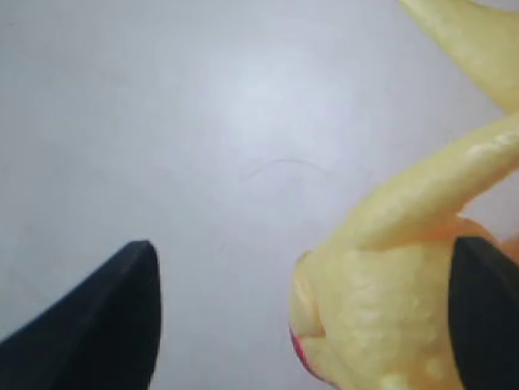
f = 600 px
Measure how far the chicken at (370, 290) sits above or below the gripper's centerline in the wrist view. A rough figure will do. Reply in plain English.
You need 2 inches down.
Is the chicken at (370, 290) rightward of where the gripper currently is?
yes
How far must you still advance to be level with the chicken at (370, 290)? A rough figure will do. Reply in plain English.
About 3 inches.
